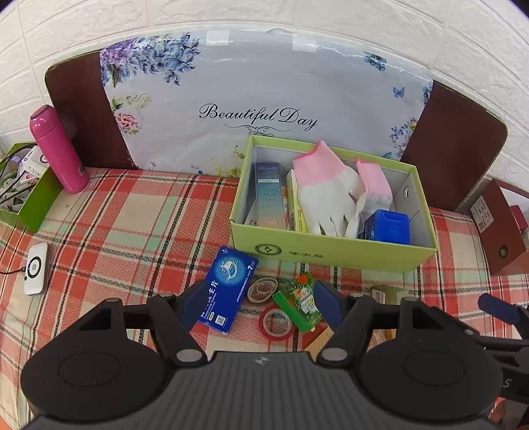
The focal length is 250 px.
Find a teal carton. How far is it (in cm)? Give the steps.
Location: (269, 195)
Endpoints: (255, 196), (282, 195)
Apparent size = sqrt((282 - 255)**2 + (196 - 195)**2) = 27 px
Real size ~ 4.0 cm
Distance = focal length * real size / apparent size = 250 * 4.0 / 27 = 37.0 cm
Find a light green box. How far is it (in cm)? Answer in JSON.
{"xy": [330, 254], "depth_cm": 31.2}
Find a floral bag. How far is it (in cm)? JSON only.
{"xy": [264, 99], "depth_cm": 30.6}
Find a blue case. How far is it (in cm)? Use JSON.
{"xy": [386, 228], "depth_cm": 29.7}
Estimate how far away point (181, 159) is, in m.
0.418
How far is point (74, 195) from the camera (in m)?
0.400
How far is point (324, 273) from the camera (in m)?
0.342
